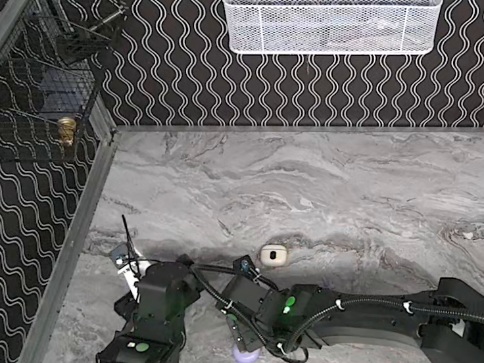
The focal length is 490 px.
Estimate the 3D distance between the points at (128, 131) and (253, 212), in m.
0.427
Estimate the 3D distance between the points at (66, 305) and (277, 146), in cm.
56.5
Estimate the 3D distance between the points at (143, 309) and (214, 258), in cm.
35.9
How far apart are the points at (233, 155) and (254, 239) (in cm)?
25.1
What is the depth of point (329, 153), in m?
1.185
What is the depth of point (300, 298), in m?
0.675
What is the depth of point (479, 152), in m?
1.184
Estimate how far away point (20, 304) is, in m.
0.926
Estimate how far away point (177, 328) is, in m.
0.681
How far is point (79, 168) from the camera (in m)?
1.140
